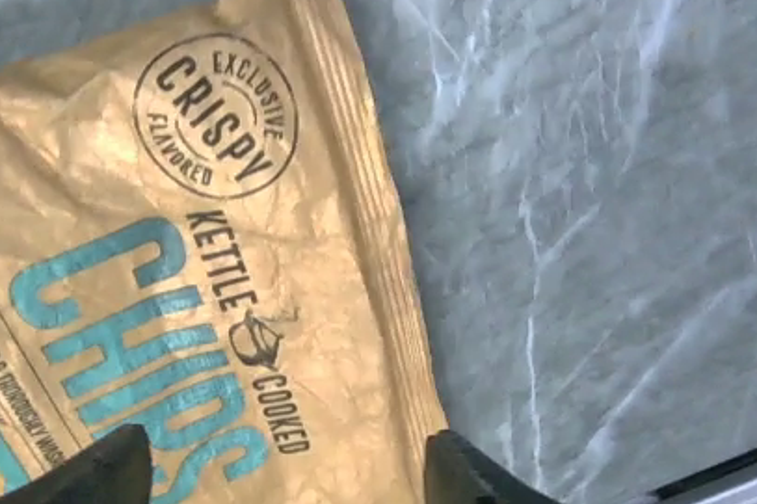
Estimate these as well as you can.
Counting only the direction the gripper points, the bag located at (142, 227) is ahead of the jaw tips by 8.6 centimetres.
Horizontally, the bag is offset from the gripper to the left.
